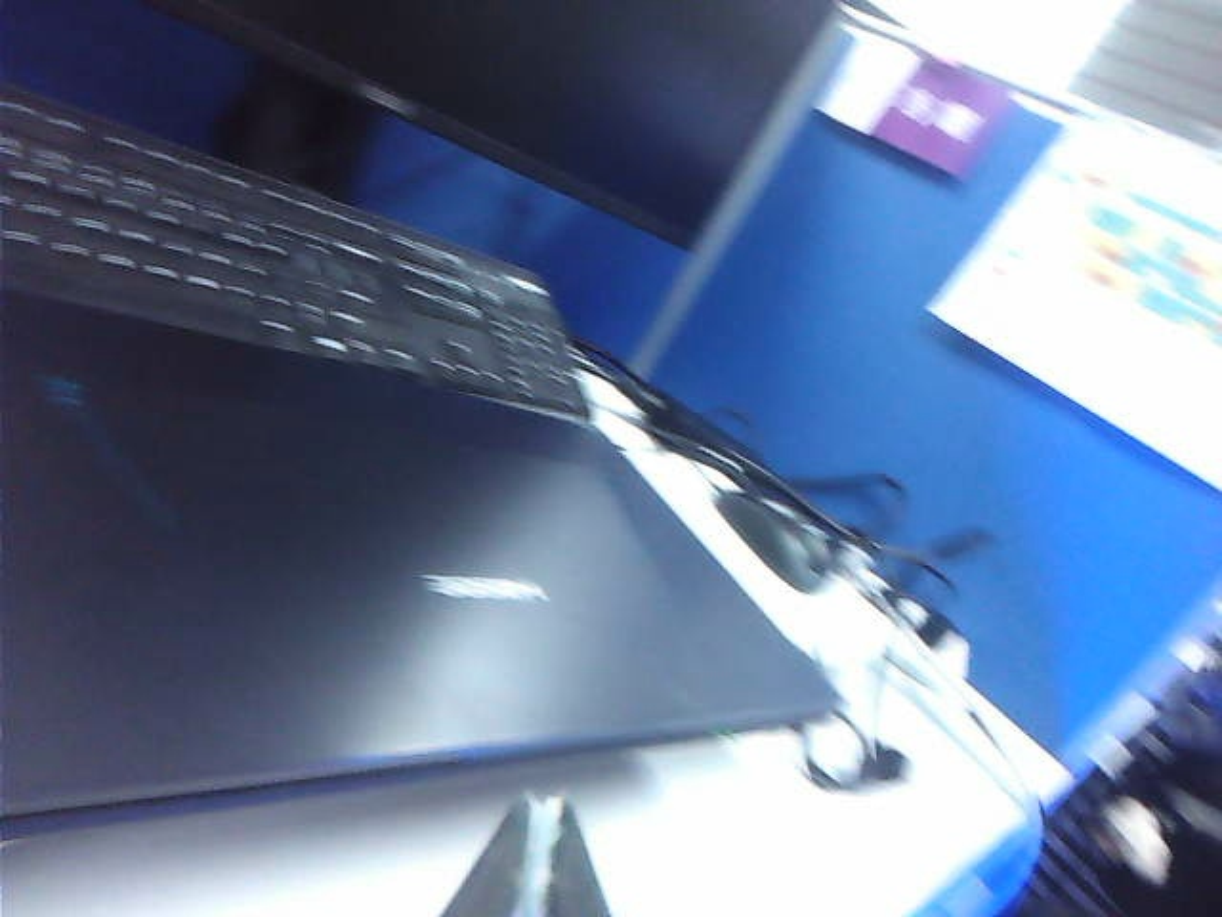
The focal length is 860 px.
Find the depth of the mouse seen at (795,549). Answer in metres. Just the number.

0.57

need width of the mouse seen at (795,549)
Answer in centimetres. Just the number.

4

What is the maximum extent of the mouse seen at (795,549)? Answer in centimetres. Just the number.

9

